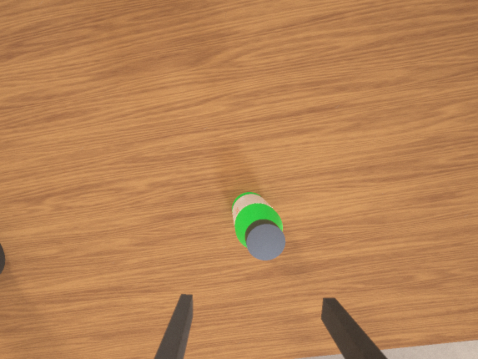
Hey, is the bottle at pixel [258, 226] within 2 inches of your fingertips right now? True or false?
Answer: false
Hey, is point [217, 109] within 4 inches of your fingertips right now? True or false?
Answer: false
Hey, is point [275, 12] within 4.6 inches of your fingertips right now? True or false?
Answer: false
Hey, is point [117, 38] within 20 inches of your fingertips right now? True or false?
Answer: true
